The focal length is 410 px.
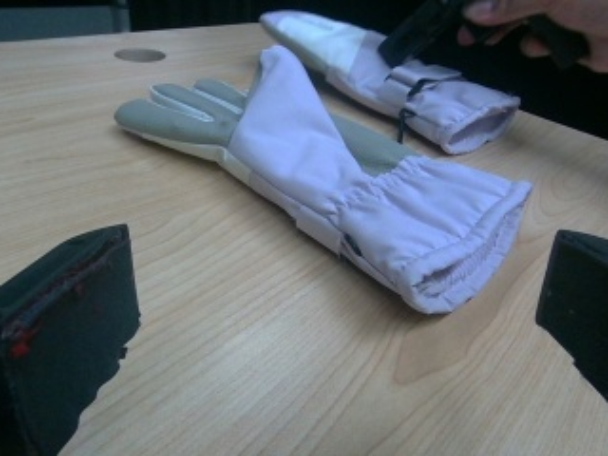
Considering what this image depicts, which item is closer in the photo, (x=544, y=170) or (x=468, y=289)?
(x=468, y=289)

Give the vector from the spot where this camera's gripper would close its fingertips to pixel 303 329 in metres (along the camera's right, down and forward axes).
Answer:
(-0.008, 0.032, 0.049)

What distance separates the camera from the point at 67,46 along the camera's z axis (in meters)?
0.412

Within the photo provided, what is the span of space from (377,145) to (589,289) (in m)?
0.175

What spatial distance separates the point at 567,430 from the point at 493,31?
0.958 ft

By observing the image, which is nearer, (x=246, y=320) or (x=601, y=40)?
(x=246, y=320)

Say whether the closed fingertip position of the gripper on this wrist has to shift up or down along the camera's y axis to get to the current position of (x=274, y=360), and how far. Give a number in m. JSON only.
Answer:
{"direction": "down", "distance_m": 0.040}

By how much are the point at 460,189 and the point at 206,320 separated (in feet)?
0.444

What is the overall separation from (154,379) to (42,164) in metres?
0.163

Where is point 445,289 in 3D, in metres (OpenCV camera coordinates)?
(0.059, 0.026, 0.172)

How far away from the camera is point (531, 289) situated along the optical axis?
0.655 ft

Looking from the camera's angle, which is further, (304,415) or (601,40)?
(601,40)

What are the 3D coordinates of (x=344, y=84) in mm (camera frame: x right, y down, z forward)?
(35, -124, 357)

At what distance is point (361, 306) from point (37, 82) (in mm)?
322

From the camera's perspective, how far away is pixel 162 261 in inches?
7.18

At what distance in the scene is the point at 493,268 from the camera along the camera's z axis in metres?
0.191

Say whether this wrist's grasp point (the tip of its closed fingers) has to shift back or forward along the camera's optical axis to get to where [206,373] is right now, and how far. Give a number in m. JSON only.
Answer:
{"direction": "forward", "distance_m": 0.027}

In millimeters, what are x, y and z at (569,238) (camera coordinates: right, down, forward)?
(53, 2, 83)

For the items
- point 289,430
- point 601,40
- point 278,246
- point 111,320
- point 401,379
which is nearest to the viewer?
point 111,320

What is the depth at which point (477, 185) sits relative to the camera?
8.14 inches

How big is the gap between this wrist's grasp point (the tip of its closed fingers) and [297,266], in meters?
0.079

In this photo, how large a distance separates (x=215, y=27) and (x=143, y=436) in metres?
0.556

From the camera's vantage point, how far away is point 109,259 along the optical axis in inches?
3.06

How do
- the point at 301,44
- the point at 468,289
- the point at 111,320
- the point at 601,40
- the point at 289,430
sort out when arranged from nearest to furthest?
the point at 111,320
the point at 289,430
the point at 468,289
the point at 601,40
the point at 301,44

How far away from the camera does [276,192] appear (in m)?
0.209

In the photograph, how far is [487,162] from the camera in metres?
0.311

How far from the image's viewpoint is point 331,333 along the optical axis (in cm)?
16.2
